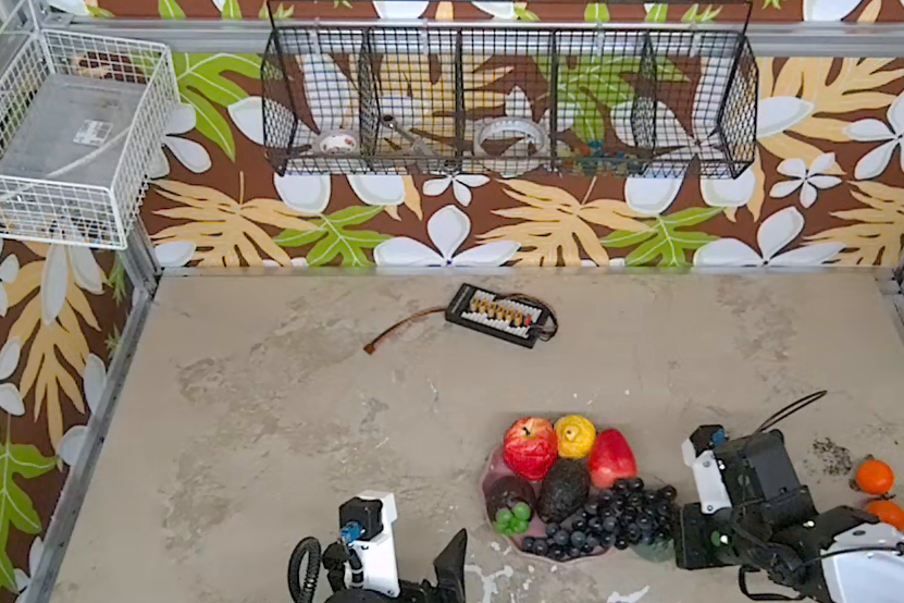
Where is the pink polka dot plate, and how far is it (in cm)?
(512, 538), 92.6 cm
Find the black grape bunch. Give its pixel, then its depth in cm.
(581, 534), 90.4 cm
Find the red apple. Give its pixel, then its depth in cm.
(529, 447), 94.3 cm
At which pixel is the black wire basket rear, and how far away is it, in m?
(465, 88), 0.985 m
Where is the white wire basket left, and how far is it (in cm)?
(57, 134), 86.9 cm
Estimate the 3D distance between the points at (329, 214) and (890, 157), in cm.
80.0
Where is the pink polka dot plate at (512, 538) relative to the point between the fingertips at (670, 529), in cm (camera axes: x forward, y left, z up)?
0.1, 18.3, -1.0
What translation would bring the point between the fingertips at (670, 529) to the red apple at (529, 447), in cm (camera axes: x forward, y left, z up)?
1.9, 16.3, 9.2
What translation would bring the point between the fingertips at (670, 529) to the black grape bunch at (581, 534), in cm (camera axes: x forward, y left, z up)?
-2.1, 10.6, -0.2
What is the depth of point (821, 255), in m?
1.244
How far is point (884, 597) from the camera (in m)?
0.596
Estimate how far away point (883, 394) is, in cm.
108.6
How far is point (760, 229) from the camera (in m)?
1.213
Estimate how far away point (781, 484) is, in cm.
72.1
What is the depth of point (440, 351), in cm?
113.8
